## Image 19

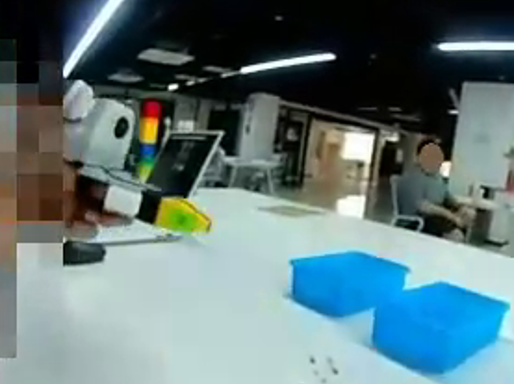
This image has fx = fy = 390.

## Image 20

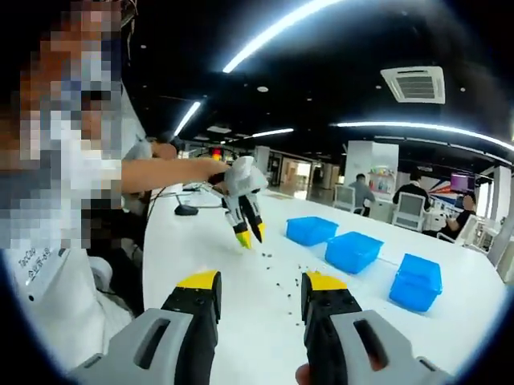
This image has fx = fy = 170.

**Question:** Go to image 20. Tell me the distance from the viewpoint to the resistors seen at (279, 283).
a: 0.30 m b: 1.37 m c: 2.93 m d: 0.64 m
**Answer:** a: 0.30 m

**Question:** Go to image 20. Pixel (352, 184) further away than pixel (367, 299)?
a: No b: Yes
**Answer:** b: Yes

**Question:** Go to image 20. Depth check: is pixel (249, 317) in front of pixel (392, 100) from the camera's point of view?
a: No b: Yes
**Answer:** b: Yes

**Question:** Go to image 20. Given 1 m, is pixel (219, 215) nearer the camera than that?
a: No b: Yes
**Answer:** b: Yes

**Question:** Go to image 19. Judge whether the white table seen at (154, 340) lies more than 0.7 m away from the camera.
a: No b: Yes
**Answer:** a: No

